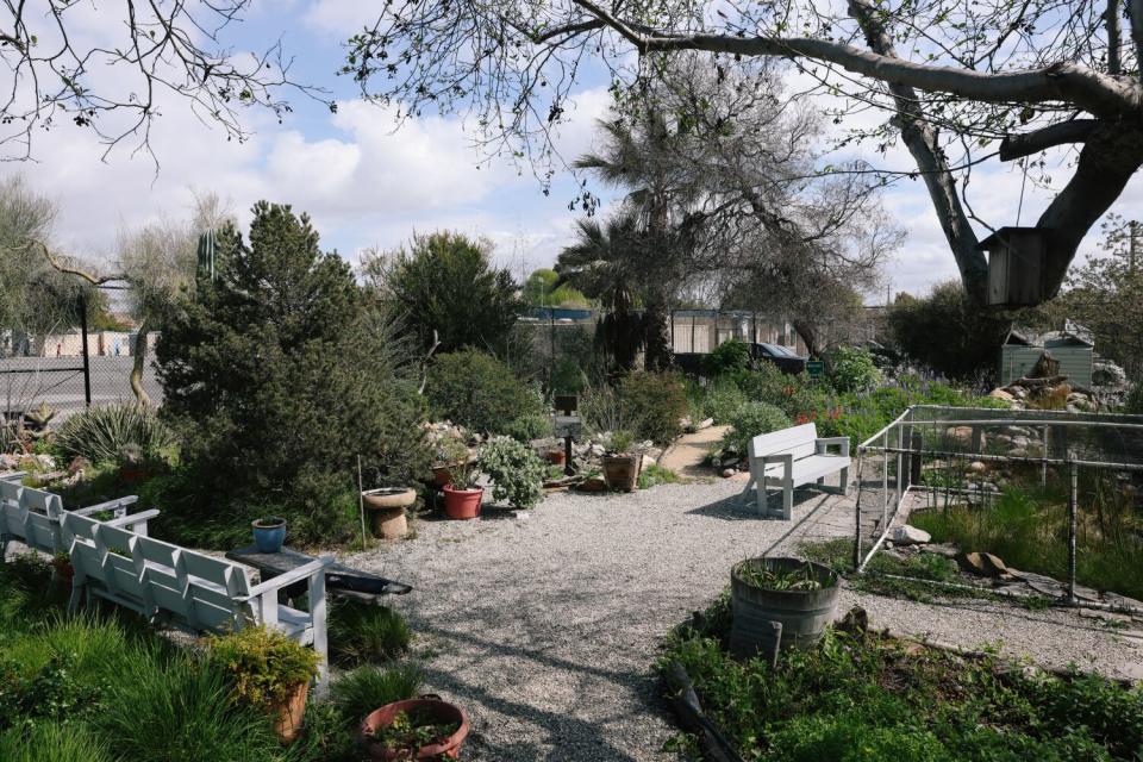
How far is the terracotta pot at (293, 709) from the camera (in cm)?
345.9
